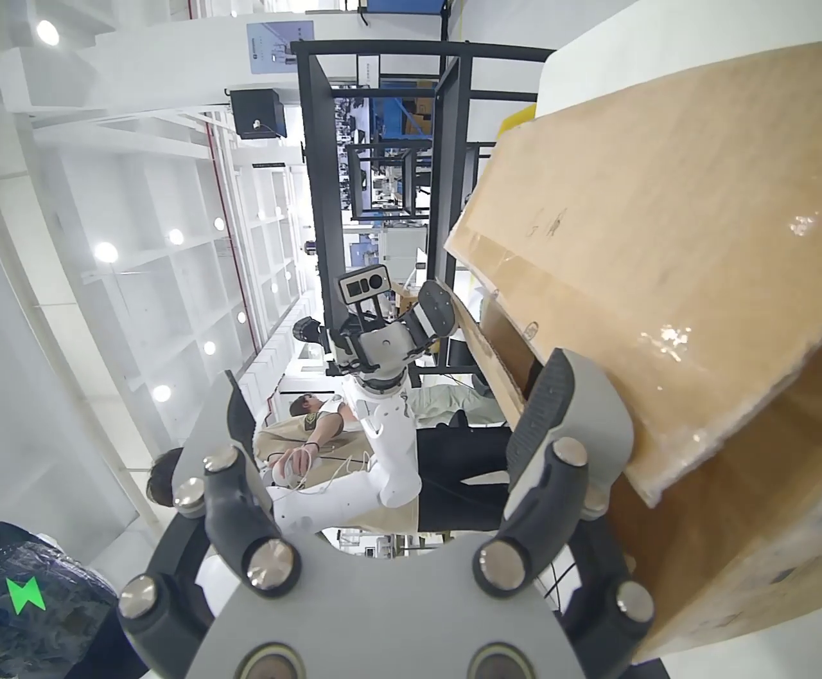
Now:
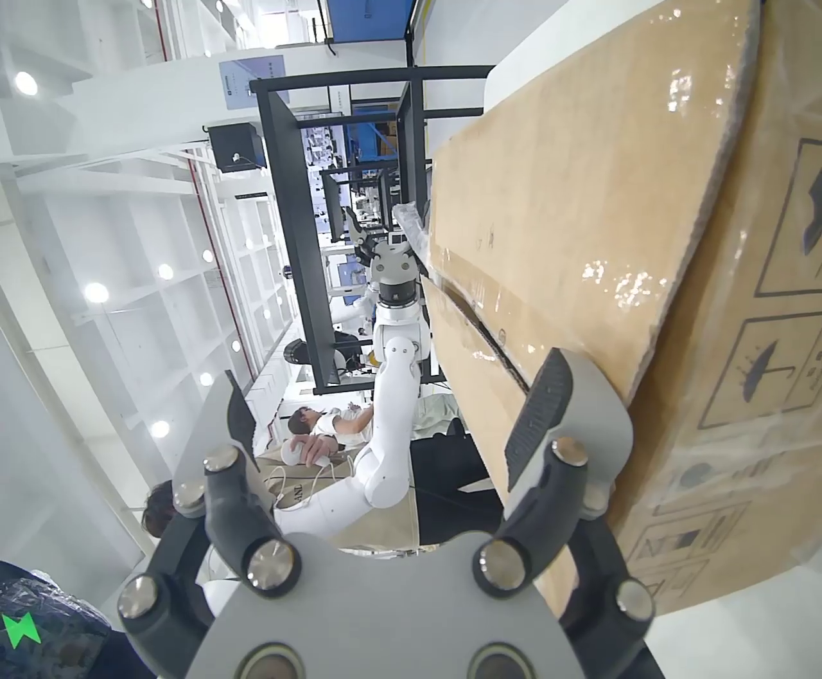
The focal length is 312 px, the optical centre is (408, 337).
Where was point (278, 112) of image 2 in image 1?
[316, 77]
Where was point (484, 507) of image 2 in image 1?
[487, 502]
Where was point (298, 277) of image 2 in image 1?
[322, 254]
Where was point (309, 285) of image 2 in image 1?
[331, 263]
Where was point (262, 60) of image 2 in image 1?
[292, 25]
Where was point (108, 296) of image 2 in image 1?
[117, 256]
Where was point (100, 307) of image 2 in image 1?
[109, 267]
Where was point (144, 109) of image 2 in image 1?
[166, 67]
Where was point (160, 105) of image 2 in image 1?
[182, 65]
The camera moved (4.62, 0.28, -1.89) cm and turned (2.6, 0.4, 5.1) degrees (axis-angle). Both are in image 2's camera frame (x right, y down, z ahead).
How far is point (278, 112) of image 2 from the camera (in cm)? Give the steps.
Match in image 1: (316, 77)
Lens distortion: too large to triangulate
Depth by eye ≈ 70.4 cm
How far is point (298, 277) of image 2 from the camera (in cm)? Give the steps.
Match in image 1: (322, 254)
Lens distortion: small
Corrected for the turn = (322, 254) rotated by (-2.6, -0.4, -5.1) degrees = (314, 277)
Parallax in x = 314 - 298 = 16 px
Pixels from centre = 314 - 408 = -94 px
Depth = (focal length · move right - pixels from centre · move ahead) / parallax = (312 · 4.62 - (-94) · (-1.89)) / 16 = (1441.44 - 177.66) / 16 = 1263.78 / 16 = 79.0 cm
